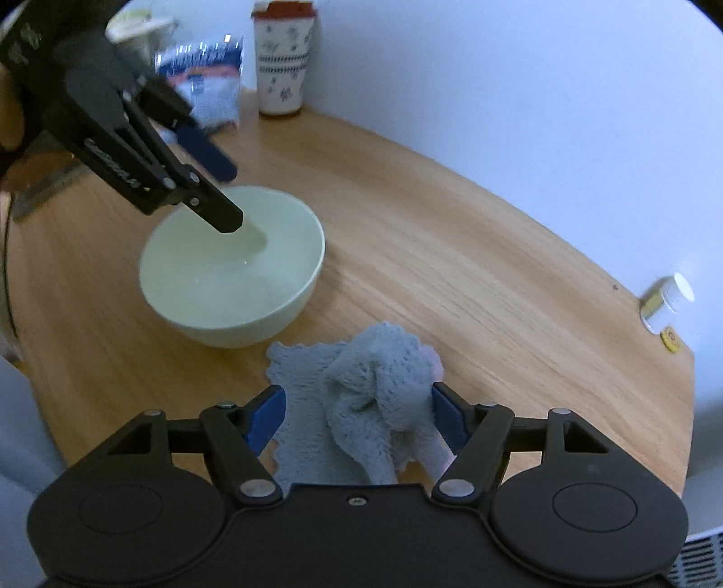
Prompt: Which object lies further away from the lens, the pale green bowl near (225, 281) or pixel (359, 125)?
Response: pixel (359, 125)

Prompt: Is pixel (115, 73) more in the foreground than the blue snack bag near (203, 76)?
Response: Yes.

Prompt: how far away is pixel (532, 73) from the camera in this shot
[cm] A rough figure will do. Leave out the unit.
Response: 24

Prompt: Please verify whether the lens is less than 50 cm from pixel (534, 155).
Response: Yes.

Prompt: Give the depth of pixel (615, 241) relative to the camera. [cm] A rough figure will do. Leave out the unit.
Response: 28

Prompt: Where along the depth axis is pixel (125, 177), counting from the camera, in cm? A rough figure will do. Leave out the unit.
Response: 12

